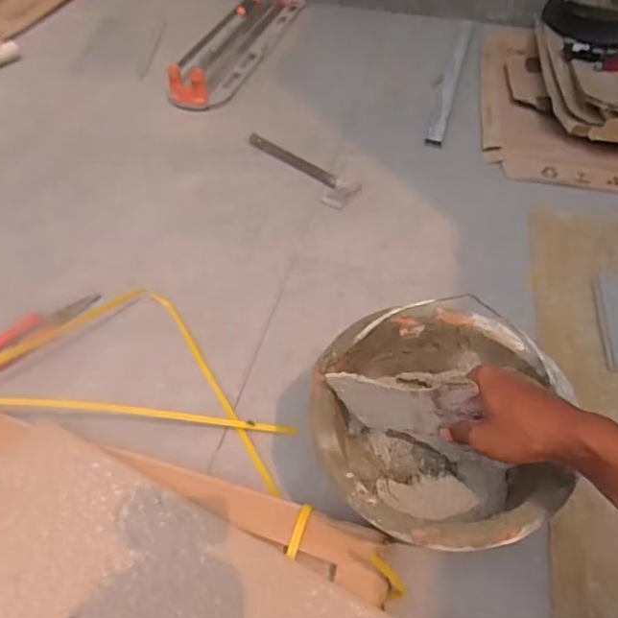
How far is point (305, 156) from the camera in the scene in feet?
3.475

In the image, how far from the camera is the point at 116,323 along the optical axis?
2.471 feet

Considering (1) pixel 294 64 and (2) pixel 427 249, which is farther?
(1) pixel 294 64

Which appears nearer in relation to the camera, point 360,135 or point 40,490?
point 40,490

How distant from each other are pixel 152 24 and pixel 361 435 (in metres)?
1.298

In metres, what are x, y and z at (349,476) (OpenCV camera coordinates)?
(0.035, 0.142, 0.452)

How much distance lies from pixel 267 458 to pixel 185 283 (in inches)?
12.67

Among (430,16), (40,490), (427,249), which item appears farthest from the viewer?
(430,16)

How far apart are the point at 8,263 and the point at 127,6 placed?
1037 millimetres

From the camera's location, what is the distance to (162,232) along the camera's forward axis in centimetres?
89.8

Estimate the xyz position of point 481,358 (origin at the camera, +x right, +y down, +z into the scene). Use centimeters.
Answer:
(18.8, 5.4, 58.5)

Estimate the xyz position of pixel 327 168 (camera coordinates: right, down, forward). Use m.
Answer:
(0.035, -0.265, 1.034)

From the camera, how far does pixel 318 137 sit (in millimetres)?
1112

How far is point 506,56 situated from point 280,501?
4.197ft

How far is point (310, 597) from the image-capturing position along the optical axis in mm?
497

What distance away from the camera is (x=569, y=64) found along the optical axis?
4.072ft

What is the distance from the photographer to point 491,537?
0.419 metres

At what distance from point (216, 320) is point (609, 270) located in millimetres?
614

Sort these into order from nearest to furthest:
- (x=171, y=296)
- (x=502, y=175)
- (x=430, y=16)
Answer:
(x=171, y=296) < (x=502, y=175) < (x=430, y=16)

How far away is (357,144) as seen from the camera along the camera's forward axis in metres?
1.088

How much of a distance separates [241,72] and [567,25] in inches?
32.40

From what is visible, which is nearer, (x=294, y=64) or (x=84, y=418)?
(x=84, y=418)

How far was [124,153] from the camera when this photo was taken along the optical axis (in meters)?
1.017
